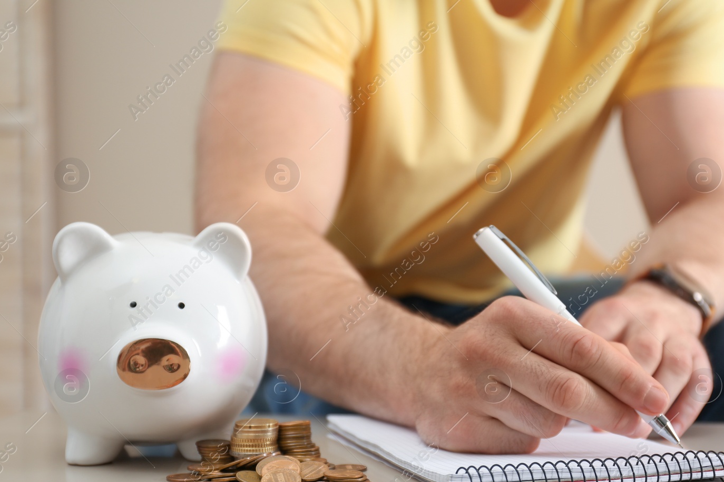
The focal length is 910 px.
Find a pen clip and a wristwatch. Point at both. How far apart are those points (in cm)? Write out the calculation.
Pen clip: at (523, 258), depth ≈ 45.7 cm
Wristwatch: at (683, 290), depth ≈ 59.8 cm
Gap in the image plane ≈ 12.6 cm
Depth gap = 59.8 - 45.7 = 14.1 cm
Straight-line distance = √(gap in the image plane² + depth gap²) = √(12.6² + 14.1²) = 18.9 cm
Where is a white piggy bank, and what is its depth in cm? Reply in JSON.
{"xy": [150, 338], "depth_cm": 40.3}
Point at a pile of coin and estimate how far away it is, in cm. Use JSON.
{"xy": [265, 468], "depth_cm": 39.8}
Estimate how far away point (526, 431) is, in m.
0.42
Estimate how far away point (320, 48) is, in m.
0.70
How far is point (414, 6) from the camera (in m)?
0.77
